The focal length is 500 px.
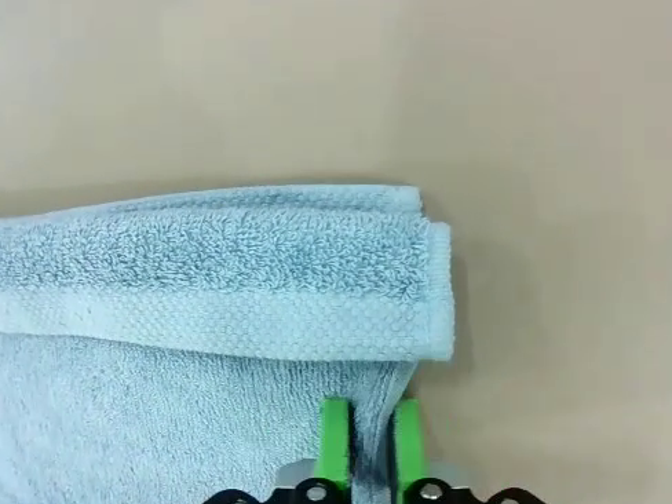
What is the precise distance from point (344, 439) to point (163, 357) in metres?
0.064

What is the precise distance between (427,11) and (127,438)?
0.170 metres

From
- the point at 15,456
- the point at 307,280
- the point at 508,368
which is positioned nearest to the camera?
the point at 307,280

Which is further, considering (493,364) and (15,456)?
(15,456)

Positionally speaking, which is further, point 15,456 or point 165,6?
point 15,456

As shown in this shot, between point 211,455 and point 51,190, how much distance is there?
0.108 m

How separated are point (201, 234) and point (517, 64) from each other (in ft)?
0.325

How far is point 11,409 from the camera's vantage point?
0.568 ft

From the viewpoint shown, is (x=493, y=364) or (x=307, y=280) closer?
(x=307, y=280)

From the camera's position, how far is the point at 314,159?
143 millimetres

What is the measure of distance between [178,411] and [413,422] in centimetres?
7.5

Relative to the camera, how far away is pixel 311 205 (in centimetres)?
13.7

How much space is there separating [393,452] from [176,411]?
7.1cm

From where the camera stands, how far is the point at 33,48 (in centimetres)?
15.1

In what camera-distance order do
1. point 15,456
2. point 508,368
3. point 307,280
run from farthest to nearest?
point 15,456 → point 508,368 → point 307,280

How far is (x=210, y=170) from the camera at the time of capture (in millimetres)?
148

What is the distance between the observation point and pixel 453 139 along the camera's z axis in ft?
0.445

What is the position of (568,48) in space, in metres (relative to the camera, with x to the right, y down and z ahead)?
(0.066, -0.060, 0.126)

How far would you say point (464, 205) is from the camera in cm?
13.8

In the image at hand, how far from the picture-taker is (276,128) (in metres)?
0.143

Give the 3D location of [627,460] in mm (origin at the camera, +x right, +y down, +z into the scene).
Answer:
(102, 72, 143)

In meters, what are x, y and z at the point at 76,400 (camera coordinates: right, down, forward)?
(-0.097, 0.053, 0.163)

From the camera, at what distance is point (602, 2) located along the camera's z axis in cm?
12.1
